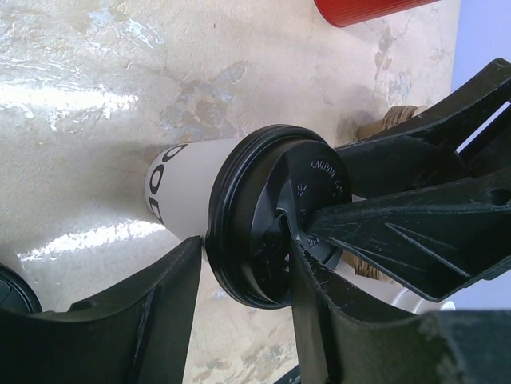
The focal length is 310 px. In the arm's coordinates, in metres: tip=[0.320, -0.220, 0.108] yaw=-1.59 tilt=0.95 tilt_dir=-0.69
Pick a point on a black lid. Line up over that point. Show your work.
Black lid: at (283, 174)
Spot straight below the gripper: (243, 246)
Offset right in the picture ≈ 0.004 m
Offset up in the picture ≈ 0.035 m
Picture right, in the arm's axes = (cos(yaw), sin(yaw)) = (cos(-1.59), sin(-1.59)) = (-0.019, -1.000)
Picture up, in the arm's axes = (-sin(yaw), cos(yaw)) = (1.000, -0.019)
Move = offset right × picture right + offset up × picture up = 0.004 × (-0.019, -1.000) + 0.035 × (1.000, -0.019) = (0.035, -0.005) m
Goal = tip + move = (0.320, -0.220) + (0.035, -0.005) = (0.355, -0.225) m
Length of the move = √(0.035² + (-0.005)²) = 0.035 m
Lined up before moving (within 0.02 m)? 0.035 ≥ 0.02, so no
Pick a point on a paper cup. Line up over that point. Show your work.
Paper cup: at (181, 175)
Spot straight below the gripper: (243, 246)
Offset right in the picture ≈ -0.009 m
Offset up in the picture ≈ 0.030 m
Picture right, in the arm's axes = (cos(yaw), sin(yaw)) = (cos(-1.59), sin(-1.59)) = (-0.019, -1.000)
Picture up, in the arm's axes = (-sin(yaw), cos(yaw)) = (1.000, -0.019)
Move = offset right × picture right + offset up × picture up = -0.009 × (-0.019, -1.000) + 0.030 × (1.000, -0.019) = (0.030, 0.008) m
Goal = tip + move = (0.320, -0.220) + (0.030, 0.008) = (0.350, -0.212) m
Length of the move = √(0.030² + 0.008²) = 0.031 m
Lined up before moving (within 0.02 m)? 0.031 ≥ 0.02, so no
